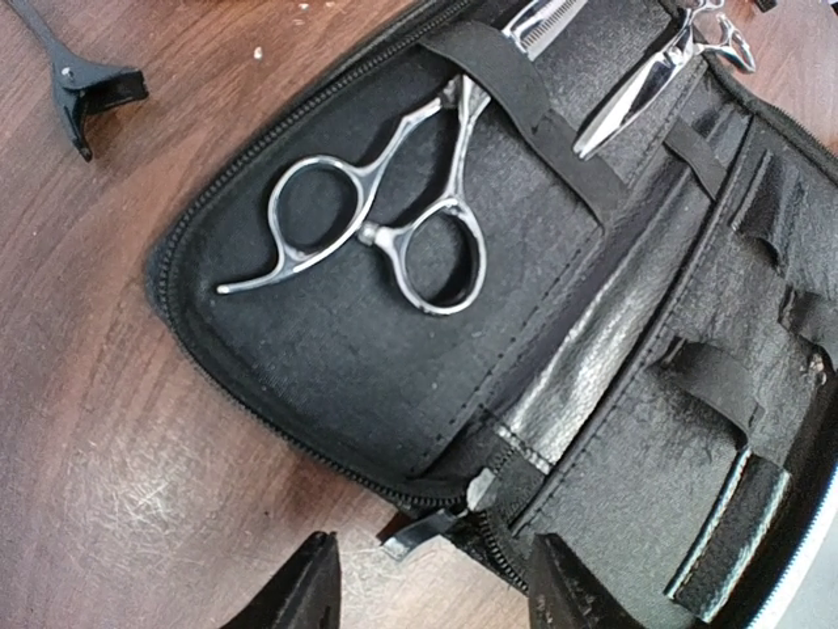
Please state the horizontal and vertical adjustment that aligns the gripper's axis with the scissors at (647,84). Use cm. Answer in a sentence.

Centering the claw on the scissors at (647,84) means moving it 7.7 cm to the right and 11.3 cm up.

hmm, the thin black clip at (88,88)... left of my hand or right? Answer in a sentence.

To bring the tool in line with the thin black clip at (88,88), nudge it left.

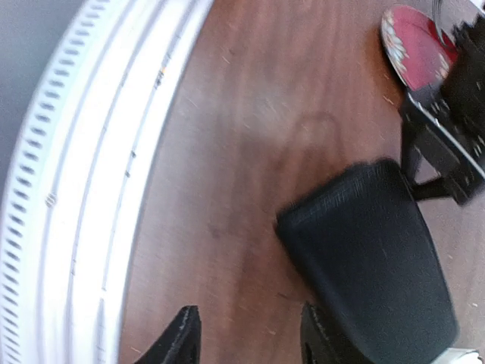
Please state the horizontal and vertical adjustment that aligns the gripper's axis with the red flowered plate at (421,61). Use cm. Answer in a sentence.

Centering the claw on the red flowered plate at (421,61) means moving it 20.5 cm to the right and 12.3 cm up.

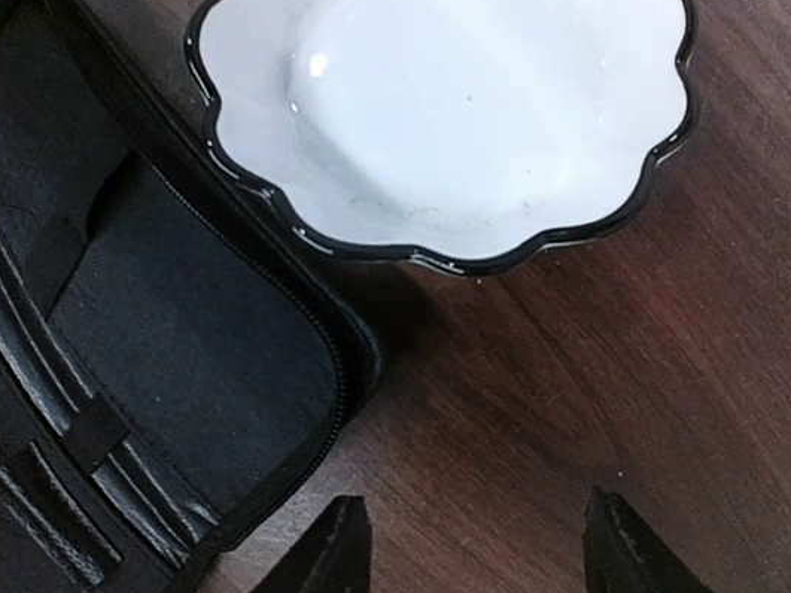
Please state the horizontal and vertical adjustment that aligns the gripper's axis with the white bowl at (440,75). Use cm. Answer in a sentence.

Centering the claw on the white bowl at (440,75) means moving it 1.1 cm to the left and 7.6 cm up.

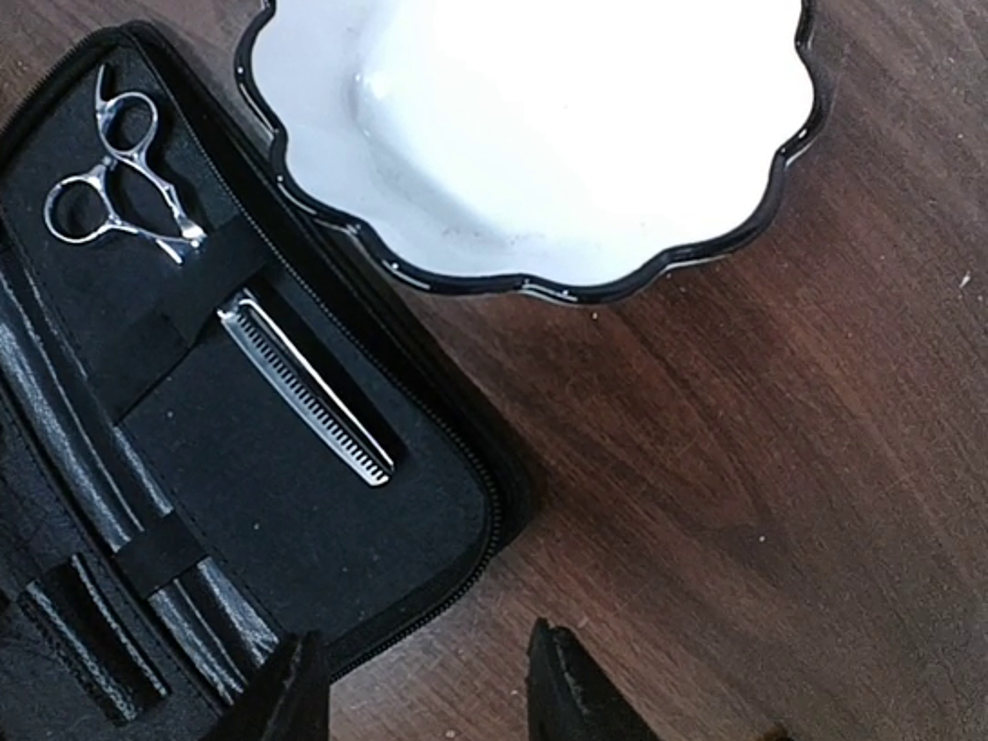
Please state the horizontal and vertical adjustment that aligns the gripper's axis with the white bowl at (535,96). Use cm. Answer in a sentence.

Centering the claw on the white bowl at (535,96) means moving it 3.1 cm to the right and 8.2 cm up.

